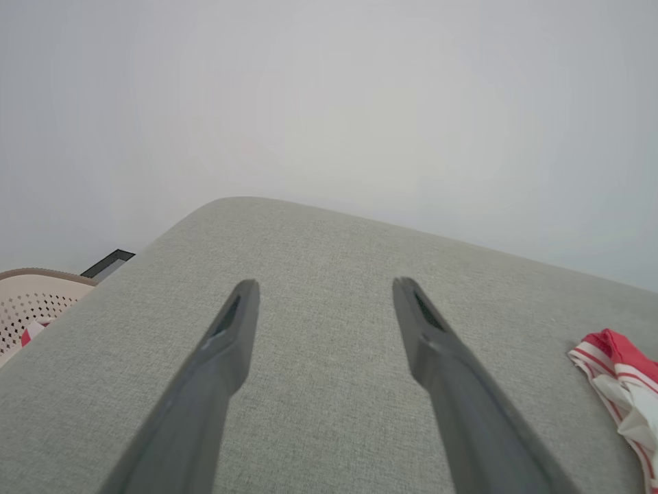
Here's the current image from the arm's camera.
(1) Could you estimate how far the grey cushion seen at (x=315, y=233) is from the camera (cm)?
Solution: Around 44.7 centimetres.
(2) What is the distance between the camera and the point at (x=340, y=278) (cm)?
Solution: Around 35.9 centimetres.
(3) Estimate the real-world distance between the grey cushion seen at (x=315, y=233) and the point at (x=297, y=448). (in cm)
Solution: Around 27.3 centimetres.
